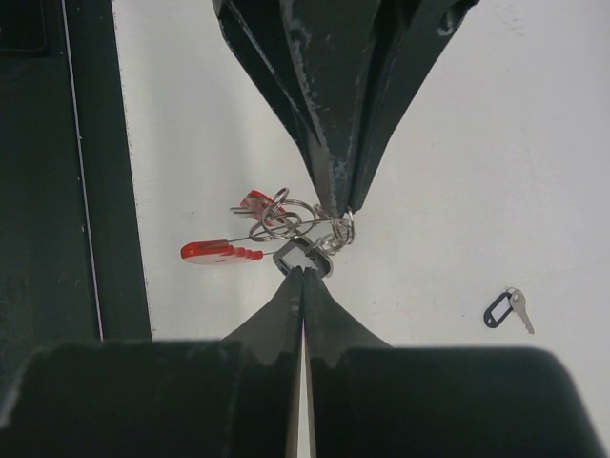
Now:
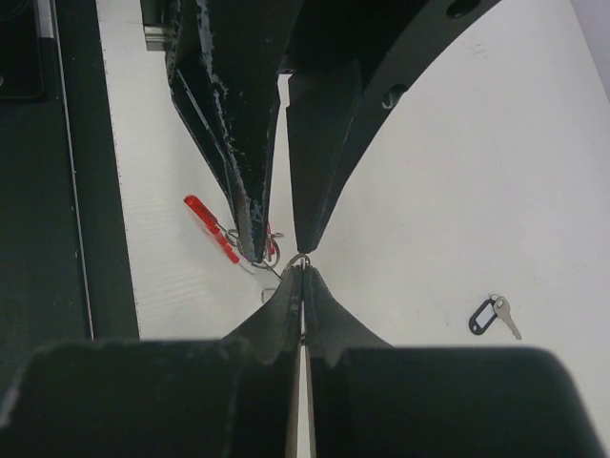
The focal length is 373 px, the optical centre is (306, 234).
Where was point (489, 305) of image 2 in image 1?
[505, 299]
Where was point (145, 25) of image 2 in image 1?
moved
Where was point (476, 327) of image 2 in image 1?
[490, 320]
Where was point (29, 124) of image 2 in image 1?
[29, 81]
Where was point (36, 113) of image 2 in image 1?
[38, 69]
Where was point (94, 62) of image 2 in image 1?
[102, 14]
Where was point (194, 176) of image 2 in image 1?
[210, 149]
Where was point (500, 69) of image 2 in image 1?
[536, 48]
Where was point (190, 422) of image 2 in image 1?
on the gripper
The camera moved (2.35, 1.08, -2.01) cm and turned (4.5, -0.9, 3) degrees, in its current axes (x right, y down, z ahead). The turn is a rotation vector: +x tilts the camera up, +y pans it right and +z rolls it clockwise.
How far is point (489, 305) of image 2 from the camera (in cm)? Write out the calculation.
Same point in image 1: (505, 299)
Lens distortion: small
With the camera's turn undone = (505, 299) rotated by (-4.5, 0.9, -3) degrees = (520, 319)
Parallax in x = 520 - 489 = 31 px
Pixels from centre = 520 - 306 = 214 px
Depth = (focal length * move right - pixels from centre * move ahead) / parallax = (373 * 2.35 - 214 * (-2.01)) / 31 = (876.55 - (-430.14)) / 31 = 1306.69 / 31 = 42.2 cm
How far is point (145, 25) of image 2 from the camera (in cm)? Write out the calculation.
Same point in image 1: it moved, so can't triangulate
Estimated depth ≈ 13.0 cm
